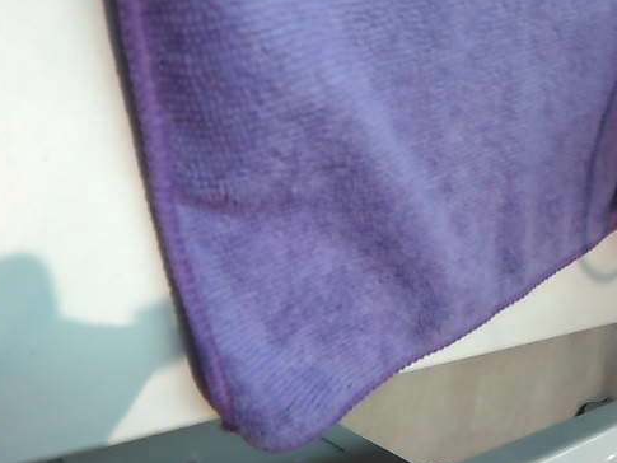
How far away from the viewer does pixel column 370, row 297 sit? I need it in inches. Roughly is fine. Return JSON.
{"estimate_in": 7}
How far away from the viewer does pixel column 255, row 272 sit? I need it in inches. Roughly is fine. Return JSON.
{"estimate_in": 6}
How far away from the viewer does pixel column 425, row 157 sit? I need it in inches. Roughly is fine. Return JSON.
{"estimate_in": 7}
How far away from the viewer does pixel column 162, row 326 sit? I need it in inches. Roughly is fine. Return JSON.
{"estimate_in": 6}
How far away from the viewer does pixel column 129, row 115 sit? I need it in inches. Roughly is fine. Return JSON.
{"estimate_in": 5}
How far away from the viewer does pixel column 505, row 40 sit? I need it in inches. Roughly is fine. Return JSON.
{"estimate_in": 8}
